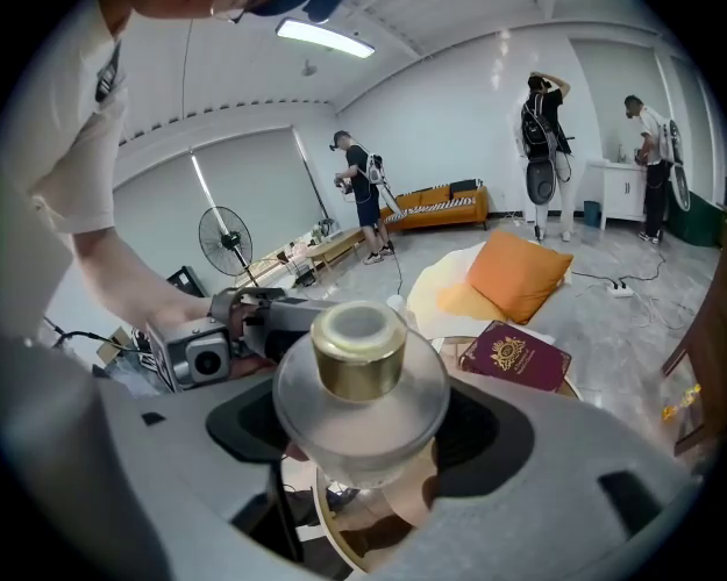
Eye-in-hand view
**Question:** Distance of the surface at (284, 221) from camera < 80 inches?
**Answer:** No.

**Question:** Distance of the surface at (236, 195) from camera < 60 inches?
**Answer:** No.

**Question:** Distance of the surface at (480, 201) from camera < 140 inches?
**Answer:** Yes.

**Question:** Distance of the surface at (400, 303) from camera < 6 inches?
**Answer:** No.

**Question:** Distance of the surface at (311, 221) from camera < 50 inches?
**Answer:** No.

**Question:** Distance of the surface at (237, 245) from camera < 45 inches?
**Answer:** No.

